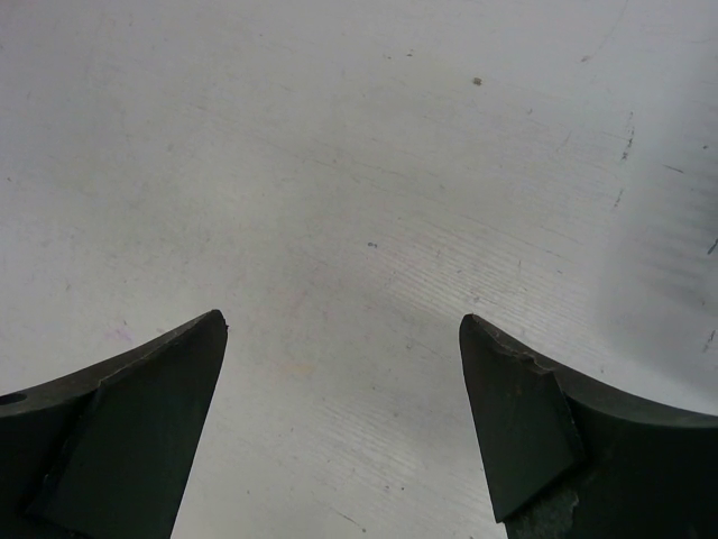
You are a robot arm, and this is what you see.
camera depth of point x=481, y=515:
290 mm
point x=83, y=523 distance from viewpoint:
77 mm
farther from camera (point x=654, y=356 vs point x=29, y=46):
Point x=29, y=46
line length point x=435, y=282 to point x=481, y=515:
159 mm
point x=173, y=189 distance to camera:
365 mm
